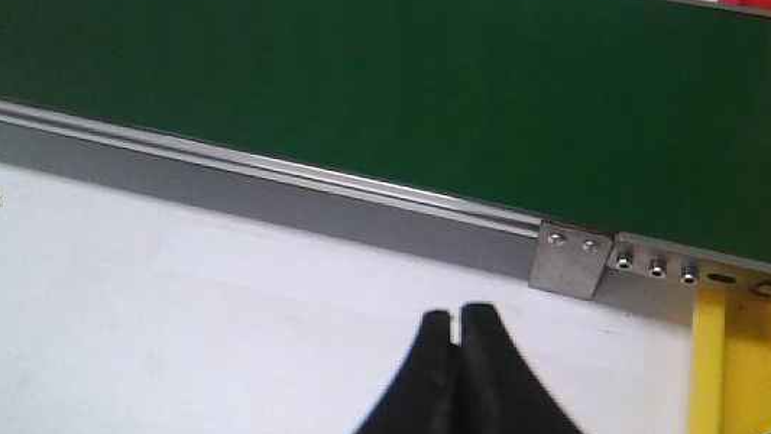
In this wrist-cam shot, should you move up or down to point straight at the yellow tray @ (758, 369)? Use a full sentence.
In this camera frame, the fingers aim at the yellow tray once they move down.

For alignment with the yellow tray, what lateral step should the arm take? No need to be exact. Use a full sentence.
The left/right gap between the gripper fingers and the yellow tray measures 0.14 m to the right.

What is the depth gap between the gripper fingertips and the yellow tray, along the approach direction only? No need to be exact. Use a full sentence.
Along where the gripper points, the separation between its tips and the yellow tray is 0.20 m.

